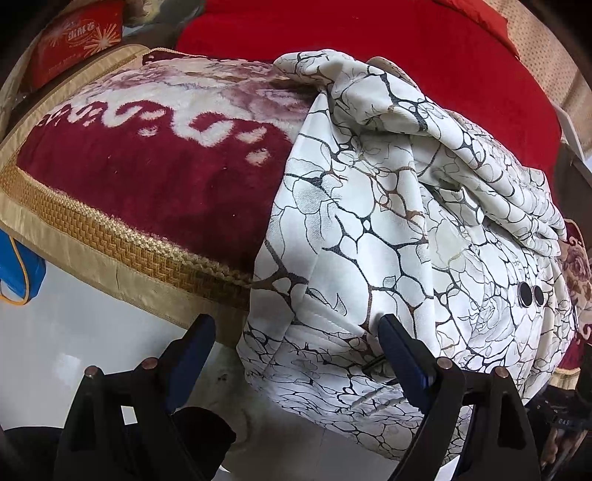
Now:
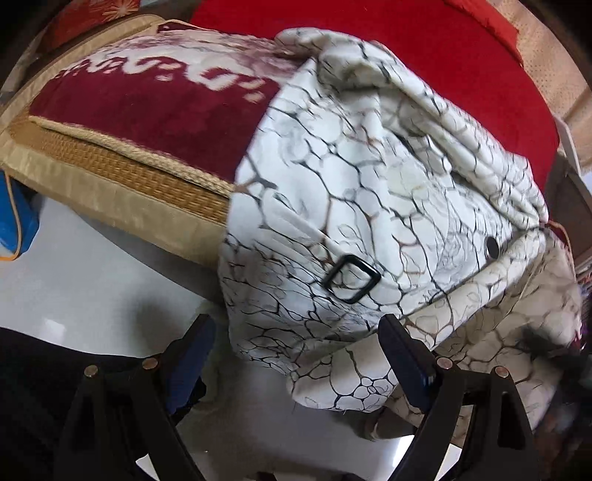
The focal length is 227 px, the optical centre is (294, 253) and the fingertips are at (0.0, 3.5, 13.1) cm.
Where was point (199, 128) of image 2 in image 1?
[199, 208]
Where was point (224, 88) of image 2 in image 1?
[219, 144]
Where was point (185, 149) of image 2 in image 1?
[185, 232]
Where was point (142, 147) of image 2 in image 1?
[135, 229]
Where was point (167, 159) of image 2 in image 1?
[165, 244]
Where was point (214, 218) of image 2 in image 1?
[230, 303]
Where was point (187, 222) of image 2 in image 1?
[200, 308]
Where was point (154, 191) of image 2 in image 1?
[158, 274]
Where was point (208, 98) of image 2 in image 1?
[202, 161]
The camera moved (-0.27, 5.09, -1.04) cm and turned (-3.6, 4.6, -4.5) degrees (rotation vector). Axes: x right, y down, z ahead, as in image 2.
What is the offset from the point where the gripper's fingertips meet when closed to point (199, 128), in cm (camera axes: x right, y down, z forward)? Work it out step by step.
Same point in image 1: (199, 208)
Lens distortion: too large to triangulate
Depth by eye ≈ 14.3 cm
Right of the camera ≈ -7.2 cm
Down from the camera ≈ -9.5 cm
Offset = (right, down, depth) - fingertips = (-7.2, -9.5, 14.3) - (0.0, 3.5, 13.1) = (-7.2, -13.0, 1.2) cm
Is that point where the fingertips would close? no
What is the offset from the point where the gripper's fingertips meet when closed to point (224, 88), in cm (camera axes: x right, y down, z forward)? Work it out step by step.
Same point in image 1: (219, 144)
Lens distortion: too large to triangulate
Depth by eye ≈ 15.3 cm
Right of the camera ≈ -6.2 cm
Down from the camera ≈ -14.4 cm
Offset = (right, down, depth) - fingertips = (-6.2, -14.4, 15.3) - (0.0, 3.5, 13.1) = (-6.2, -17.9, 2.2) cm
Is that point where the fingertips would close? no
